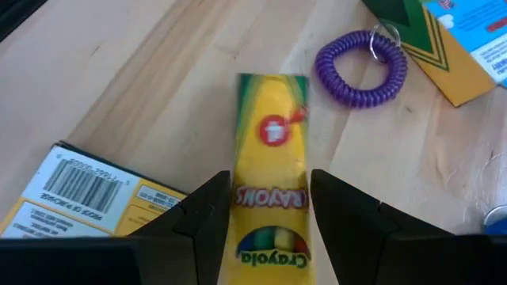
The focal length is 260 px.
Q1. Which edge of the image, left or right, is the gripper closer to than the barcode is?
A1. right

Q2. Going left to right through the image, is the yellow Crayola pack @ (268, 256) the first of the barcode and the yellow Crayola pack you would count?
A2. no

